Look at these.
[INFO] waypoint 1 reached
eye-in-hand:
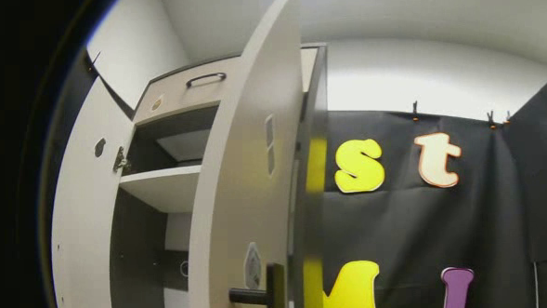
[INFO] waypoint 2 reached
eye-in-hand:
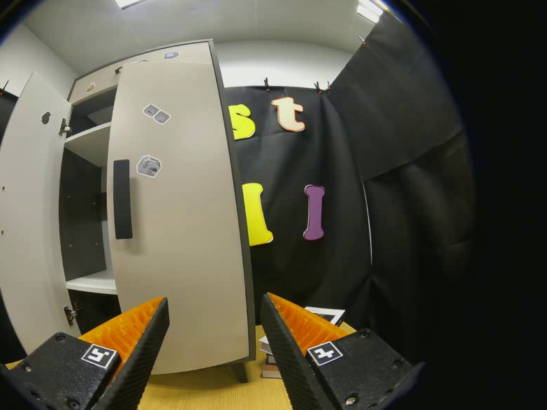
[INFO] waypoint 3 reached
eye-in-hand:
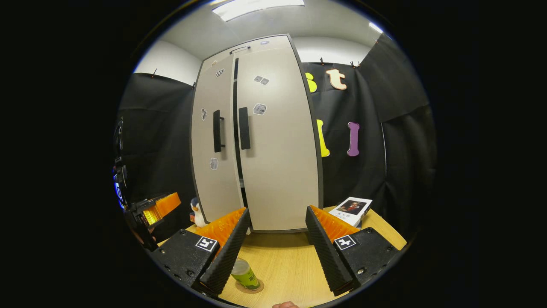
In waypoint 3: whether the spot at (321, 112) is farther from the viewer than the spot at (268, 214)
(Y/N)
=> Y
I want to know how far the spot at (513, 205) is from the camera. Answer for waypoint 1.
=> 25.1 inches
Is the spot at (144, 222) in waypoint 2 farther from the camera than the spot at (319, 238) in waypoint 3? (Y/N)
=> Y
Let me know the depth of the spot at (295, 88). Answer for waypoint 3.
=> 13.3 inches
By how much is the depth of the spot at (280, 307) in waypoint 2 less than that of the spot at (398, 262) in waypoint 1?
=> 20.5 inches
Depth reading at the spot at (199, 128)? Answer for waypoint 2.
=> 13.7 inches
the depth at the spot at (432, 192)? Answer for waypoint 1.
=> 27.8 inches
